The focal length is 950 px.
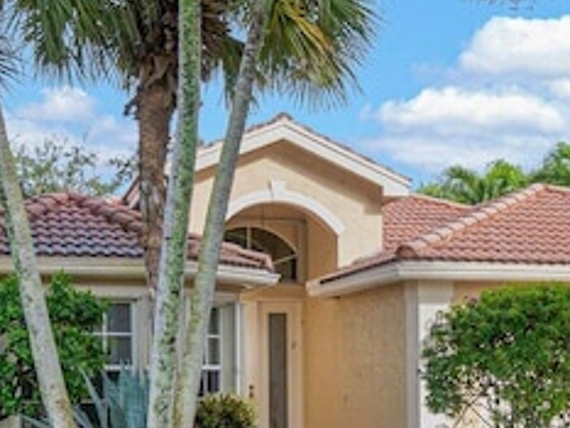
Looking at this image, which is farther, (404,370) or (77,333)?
(404,370)

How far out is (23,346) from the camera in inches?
425

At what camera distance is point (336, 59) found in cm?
1212

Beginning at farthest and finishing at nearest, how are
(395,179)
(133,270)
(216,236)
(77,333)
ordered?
(395,179)
(133,270)
(77,333)
(216,236)

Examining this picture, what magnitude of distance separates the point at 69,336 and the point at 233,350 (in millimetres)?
4320

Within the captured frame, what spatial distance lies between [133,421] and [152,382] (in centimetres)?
244

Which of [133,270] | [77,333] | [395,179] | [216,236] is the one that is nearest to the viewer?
[216,236]

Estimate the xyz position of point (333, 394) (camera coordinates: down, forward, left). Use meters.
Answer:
(3.30, 17.02, -0.89)

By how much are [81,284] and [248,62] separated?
6083 millimetres

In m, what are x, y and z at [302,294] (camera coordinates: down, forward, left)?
(1.61, 18.69, -0.34)

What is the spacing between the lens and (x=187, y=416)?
829 centimetres

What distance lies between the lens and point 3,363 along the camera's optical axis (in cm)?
1095

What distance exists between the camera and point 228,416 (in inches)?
538

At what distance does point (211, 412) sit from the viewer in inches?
534

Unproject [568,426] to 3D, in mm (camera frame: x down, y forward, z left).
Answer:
(2026, 8759, -2709)

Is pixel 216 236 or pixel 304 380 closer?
pixel 216 236

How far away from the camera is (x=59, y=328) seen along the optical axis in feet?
36.0

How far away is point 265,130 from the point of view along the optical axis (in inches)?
661

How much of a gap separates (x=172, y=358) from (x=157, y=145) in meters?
4.23

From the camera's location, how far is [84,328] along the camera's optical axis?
1143 centimetres

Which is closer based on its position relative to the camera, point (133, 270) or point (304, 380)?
point (133, 270)

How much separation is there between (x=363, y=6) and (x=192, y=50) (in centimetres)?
454

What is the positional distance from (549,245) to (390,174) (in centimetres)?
385
